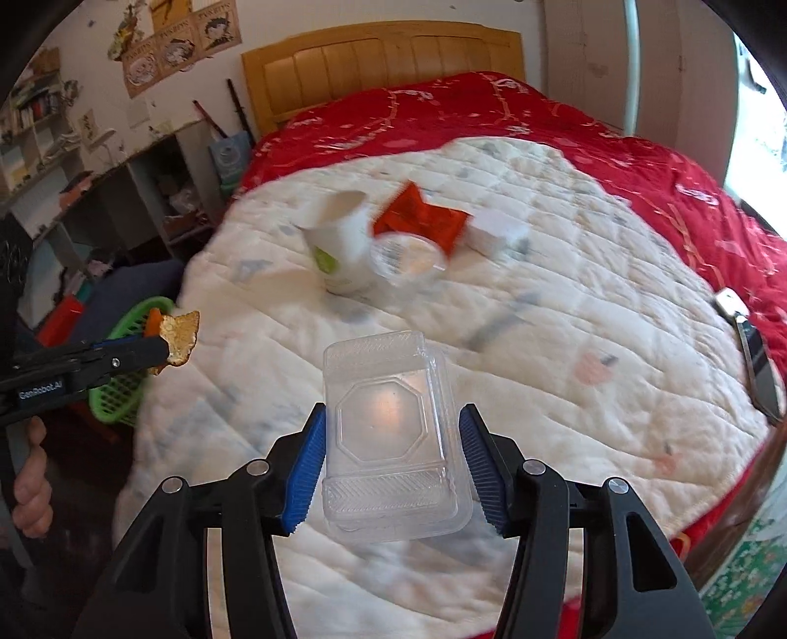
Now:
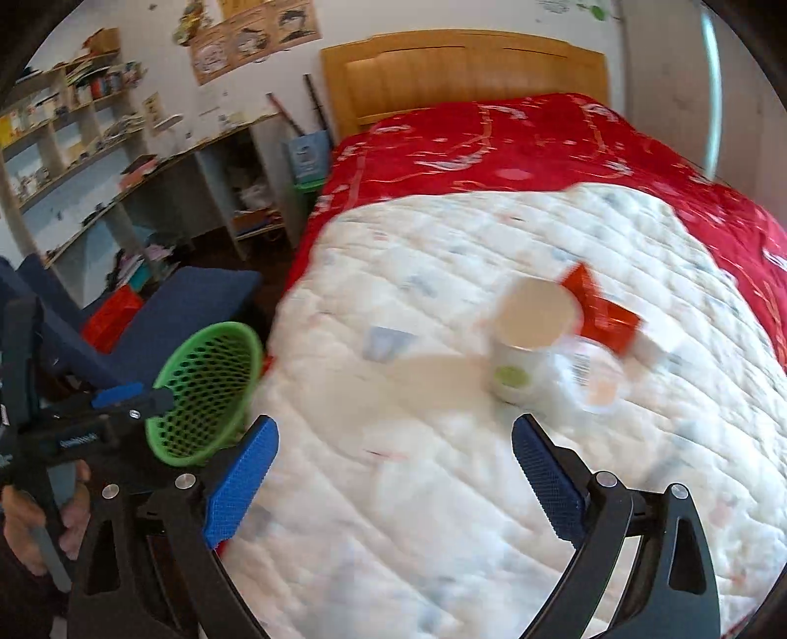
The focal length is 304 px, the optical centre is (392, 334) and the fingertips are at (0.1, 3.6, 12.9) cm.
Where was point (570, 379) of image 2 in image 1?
[380, 262]
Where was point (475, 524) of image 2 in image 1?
[291, 377]
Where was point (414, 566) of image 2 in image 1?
[240, 414]
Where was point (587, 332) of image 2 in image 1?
[407, 228]
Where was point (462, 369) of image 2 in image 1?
[303, 276]
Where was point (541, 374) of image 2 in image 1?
[348, 259]
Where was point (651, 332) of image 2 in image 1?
[482, 224]
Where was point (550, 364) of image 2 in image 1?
[355, 250]
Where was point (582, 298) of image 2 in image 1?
[406, 208]
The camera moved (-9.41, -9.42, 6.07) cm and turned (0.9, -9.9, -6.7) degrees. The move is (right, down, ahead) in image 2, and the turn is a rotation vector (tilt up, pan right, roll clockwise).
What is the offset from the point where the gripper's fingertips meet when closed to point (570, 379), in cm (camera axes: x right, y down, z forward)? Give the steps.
Same point in image 1: (380, 262)
Lens distortion: too large to triangulate
Depth ≈ 20.2 cm
Right of the camera ≈ 13.6 cm
Down from the camera ≈ 3.4 cm
From the fingertips = (right, down, depth) − fingertips = (13.6, 3.4, 20.2) − (0.1, 3.6, 12.9) = (13.5, -0.2, 7.3) cm
Would the fingertips close on that exact spot? no
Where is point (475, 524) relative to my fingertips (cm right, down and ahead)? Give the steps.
Same point in image 1: (291, 377)
Lens distortion: too large to triangulate
Depth ≈ 16.4 cm
Right of the camera ≈ 5.4 cm
Down from the camera ≈ 12.3 cm
From the fingertips = (right, down, depth) − fingertips = (5.4, 12.3, 16.4) − (0.1, 3.6, 12.9) = (5.3, 8.7, 3.5) cm
Would the fingertips close on that exact spot? no
